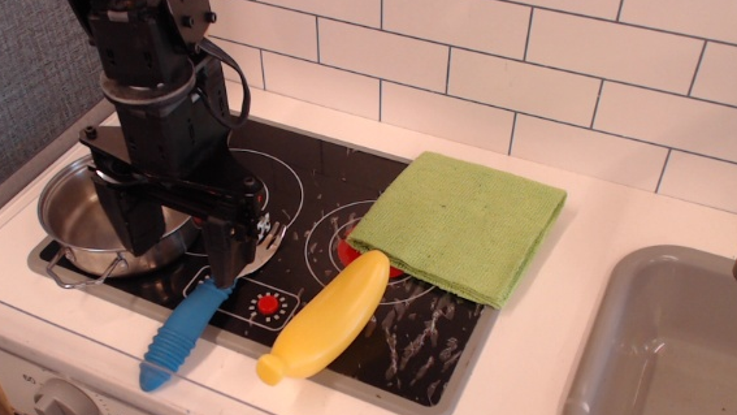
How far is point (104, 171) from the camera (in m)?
0.39
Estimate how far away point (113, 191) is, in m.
0.38
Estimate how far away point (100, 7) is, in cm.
30.9
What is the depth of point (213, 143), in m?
0.37
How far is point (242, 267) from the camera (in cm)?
39.8
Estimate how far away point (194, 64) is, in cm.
34.5
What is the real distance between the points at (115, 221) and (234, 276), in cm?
7.1
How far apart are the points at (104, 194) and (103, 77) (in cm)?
7.1
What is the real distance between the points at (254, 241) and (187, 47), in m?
0.11
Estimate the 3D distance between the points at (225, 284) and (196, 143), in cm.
7.2
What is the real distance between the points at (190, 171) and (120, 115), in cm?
3.9
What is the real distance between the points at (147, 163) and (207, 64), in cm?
5.2
